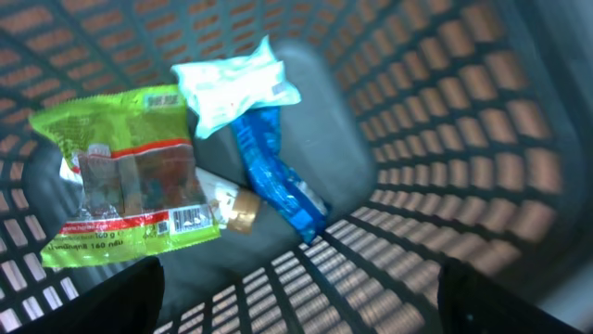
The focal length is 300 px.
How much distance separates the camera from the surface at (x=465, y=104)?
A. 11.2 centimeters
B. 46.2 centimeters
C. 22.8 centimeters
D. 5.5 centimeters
C.

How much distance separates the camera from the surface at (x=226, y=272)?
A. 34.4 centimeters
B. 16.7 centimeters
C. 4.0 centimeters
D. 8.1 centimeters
A.

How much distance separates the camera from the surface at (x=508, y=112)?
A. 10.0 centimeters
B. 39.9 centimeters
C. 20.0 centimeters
C.

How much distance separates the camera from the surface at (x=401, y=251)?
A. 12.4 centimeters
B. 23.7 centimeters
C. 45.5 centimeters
B.

